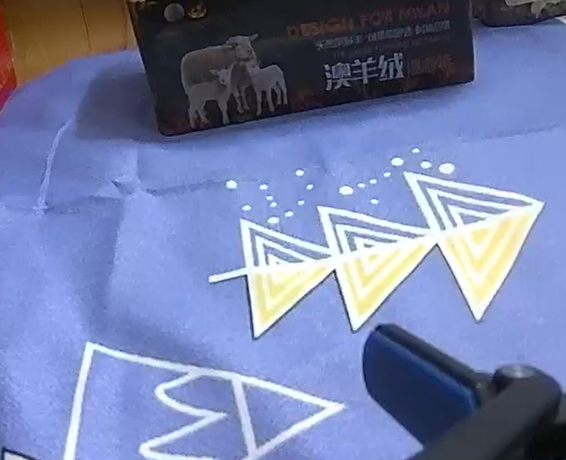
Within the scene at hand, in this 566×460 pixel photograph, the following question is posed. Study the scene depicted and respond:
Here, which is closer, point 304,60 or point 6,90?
point 304,60

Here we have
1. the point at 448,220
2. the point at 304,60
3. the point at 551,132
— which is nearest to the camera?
the point at 448,220

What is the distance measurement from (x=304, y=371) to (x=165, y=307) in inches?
2.48

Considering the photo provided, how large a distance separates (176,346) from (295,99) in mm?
183

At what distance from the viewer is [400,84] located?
36.3 cm

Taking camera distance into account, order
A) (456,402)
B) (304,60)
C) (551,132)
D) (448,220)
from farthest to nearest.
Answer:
(304,60) → (551,132) → (448,220) → (456,402)

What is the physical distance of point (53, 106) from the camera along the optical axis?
403mm

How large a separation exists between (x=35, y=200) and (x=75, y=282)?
0.077 meters

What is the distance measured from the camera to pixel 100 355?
0.221 meters

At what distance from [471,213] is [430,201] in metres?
0.020

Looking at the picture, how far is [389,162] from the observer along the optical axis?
303 mm

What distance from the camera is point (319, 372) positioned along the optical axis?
0.209m

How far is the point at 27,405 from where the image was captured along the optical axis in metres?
0.200

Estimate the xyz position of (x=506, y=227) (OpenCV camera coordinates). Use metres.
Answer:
(0.095, 0.000, 0.255)

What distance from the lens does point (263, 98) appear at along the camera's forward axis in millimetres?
353

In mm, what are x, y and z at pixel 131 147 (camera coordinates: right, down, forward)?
(-84, -46, 342)

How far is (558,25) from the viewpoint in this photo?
1.385ft

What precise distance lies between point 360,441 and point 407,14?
247 mm

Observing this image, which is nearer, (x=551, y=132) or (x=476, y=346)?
(x=476, y=346)

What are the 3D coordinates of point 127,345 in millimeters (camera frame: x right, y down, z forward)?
(-56, 43, 224)

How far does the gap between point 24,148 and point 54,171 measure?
4.1 centimetres

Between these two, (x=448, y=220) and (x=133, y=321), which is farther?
(x=448, y=220)

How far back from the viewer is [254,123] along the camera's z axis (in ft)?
1.146
